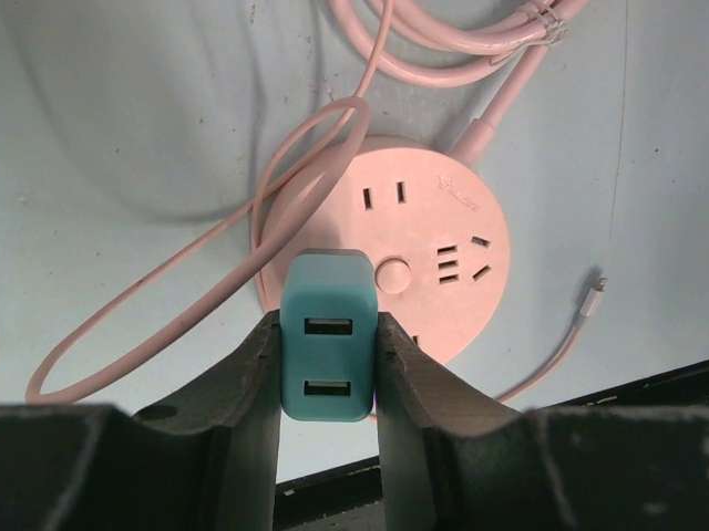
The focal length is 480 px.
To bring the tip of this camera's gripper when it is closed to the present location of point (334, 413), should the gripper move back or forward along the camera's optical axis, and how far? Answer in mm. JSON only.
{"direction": "back", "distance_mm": 24}

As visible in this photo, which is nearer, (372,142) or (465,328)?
(372,142)

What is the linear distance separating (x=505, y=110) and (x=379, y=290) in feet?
0.296

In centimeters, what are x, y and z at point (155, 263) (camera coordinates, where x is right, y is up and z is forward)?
(-8.3, 0.1, 19.5)

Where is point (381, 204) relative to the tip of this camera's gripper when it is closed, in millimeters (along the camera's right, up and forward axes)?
(17, 42, 27)

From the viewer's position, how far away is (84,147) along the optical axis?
17.3 centimetres

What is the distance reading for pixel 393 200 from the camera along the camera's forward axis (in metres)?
0.177

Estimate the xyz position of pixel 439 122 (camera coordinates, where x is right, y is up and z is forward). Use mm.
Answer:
(35, 60, 199)

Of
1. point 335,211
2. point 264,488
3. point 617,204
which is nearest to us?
point 264,488

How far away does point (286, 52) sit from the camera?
0.177 m

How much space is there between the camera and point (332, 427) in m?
0.247

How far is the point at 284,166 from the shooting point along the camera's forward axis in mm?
192

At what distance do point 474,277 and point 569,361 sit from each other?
107 millimetres

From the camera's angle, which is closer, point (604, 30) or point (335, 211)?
point (335, 211)

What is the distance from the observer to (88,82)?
16.6 centimetres

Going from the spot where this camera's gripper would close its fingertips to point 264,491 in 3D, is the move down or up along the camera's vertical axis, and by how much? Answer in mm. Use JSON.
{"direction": "down", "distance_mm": 32}

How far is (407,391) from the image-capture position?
0.089 meters

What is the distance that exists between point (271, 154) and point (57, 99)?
0.079 m

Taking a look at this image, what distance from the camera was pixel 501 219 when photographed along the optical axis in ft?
0.623

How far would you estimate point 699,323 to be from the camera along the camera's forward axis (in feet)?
0.904

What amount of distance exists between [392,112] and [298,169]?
0.147 ft

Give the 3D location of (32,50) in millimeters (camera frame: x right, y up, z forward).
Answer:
(-111, 74, 159)

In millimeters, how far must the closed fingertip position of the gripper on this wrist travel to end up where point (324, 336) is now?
26

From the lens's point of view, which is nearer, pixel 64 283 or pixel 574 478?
pixel 574 478

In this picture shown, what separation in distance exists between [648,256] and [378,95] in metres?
0.166

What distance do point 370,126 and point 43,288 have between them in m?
0.149

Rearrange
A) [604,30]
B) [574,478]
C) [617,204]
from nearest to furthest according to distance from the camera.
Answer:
1. [574,478]
2. [604,30]
3. [617,204]
